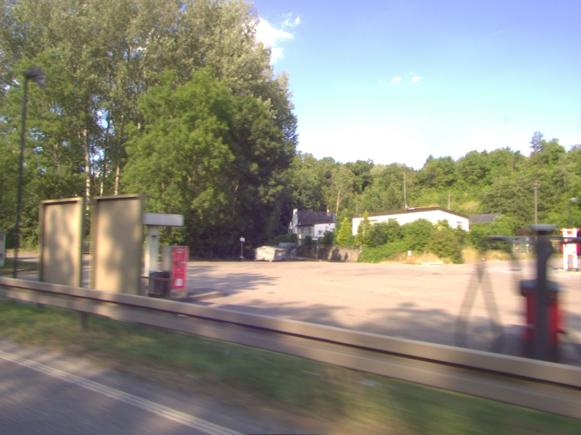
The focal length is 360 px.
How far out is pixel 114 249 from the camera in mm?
6294

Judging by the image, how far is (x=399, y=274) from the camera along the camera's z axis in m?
20.7

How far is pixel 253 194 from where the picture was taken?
3251 cm

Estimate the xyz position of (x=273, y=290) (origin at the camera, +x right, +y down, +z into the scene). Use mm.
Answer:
(-637, 2598, 13013)

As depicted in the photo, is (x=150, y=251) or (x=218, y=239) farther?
(x=218, y=239)

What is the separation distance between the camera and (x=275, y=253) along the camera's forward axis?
1321 inches

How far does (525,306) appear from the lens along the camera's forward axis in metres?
11.4

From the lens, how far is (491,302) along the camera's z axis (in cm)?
1192

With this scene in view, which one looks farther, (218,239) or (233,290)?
(218,239)

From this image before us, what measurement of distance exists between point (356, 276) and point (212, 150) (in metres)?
14.0

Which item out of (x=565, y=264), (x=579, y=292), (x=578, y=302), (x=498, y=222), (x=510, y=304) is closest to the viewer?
(x=510, y=304)

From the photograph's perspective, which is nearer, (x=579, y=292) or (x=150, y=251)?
(x=150, y=251)

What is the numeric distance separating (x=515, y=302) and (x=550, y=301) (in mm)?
7866

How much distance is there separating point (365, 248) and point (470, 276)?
28.7 m

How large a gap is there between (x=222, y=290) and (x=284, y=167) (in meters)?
25.6

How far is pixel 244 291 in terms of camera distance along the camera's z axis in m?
12.7

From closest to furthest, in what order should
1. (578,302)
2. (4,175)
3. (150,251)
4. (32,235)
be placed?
1. (150,251)
2. (578,302)
3. (4,175)
4. (32,235)

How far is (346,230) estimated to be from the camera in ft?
177

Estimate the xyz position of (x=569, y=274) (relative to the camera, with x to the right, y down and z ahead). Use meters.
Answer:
(19.42, 3.85, 25.37)

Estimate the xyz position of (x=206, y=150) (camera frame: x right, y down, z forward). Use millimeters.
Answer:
(-6443, -4948, 27142)

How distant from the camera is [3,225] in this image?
1911 cm

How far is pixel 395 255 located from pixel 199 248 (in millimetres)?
24093

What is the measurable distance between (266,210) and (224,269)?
50.7 feet
